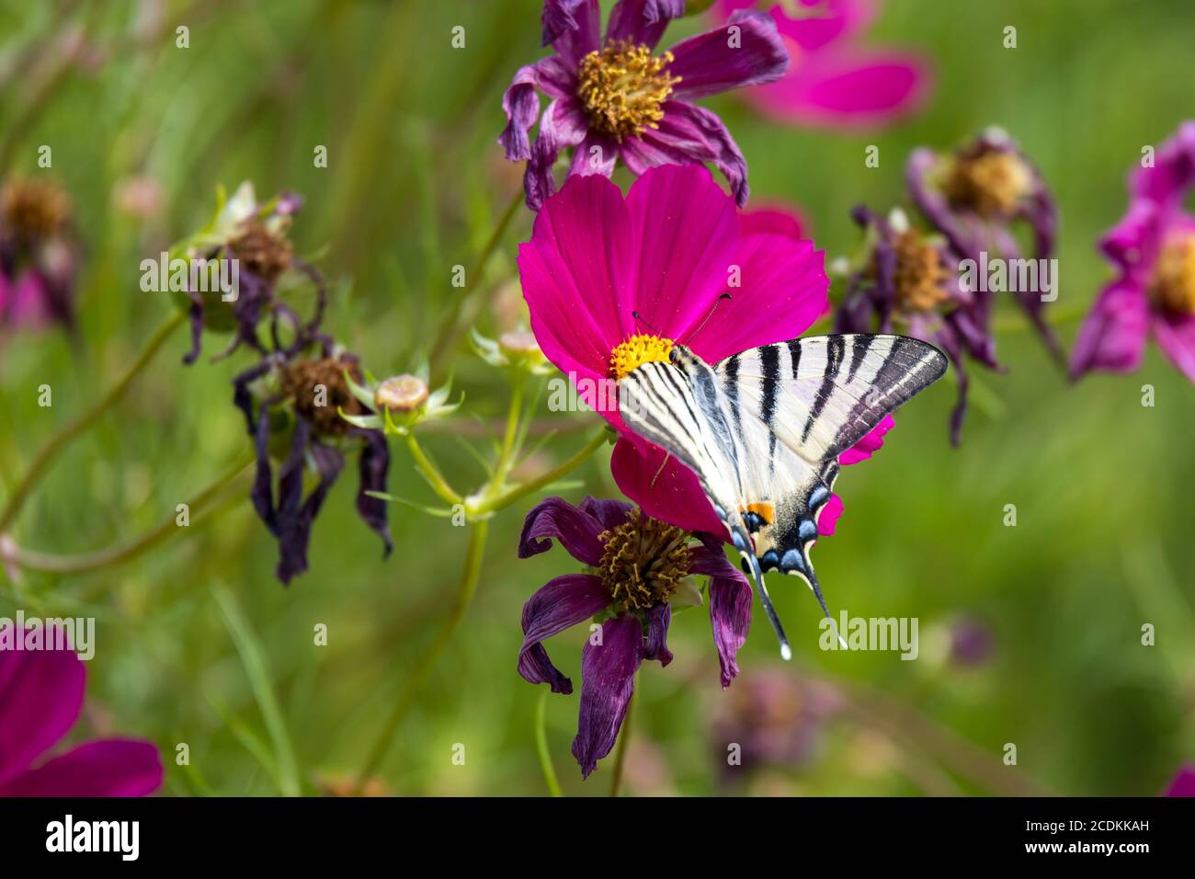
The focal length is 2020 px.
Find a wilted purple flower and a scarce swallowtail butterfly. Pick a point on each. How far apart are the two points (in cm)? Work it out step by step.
Wilted purple flower: pixel (621, 605), depth ≈ 29.8 cm
Scarce swallowtail butterfly: pixel (775, 432), depth ≈ 30.7 cm
Gap in the image plane ≈ 3.5 cm
Depth gap = 30.7 - 29.8 = 0.9 cm
Distance = √(gap in the image plane² + depth gap²) = √(3.5² + 0.9²) = 3.6 cm
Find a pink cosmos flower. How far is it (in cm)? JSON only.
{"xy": [669, 302], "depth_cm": 32.9}
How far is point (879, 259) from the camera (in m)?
0.346
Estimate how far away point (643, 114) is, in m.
0.320
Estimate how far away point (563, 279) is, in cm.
30.8
